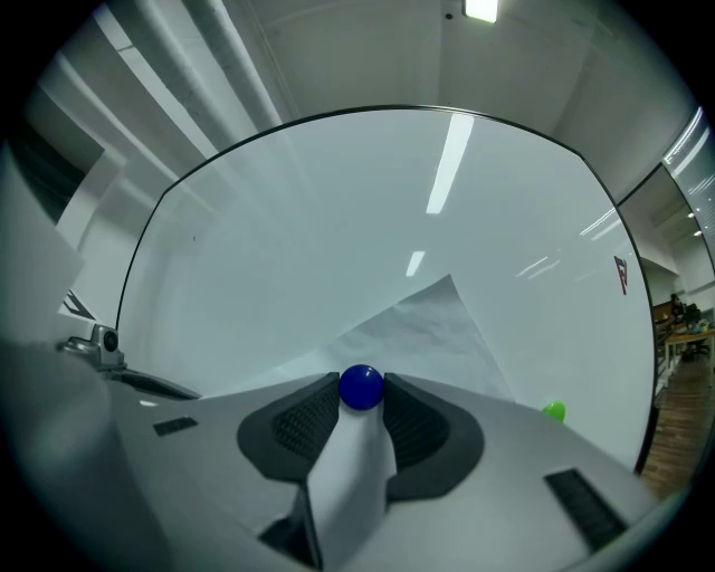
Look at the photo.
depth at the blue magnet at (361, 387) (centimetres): 10.0
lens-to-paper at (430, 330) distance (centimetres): 10.7
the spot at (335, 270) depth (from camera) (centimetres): 13.0
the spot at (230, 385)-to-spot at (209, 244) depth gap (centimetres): 5.4
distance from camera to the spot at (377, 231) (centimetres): 13.5
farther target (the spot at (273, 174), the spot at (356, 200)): spot at (273, 174)
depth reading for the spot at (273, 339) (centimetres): 12.1
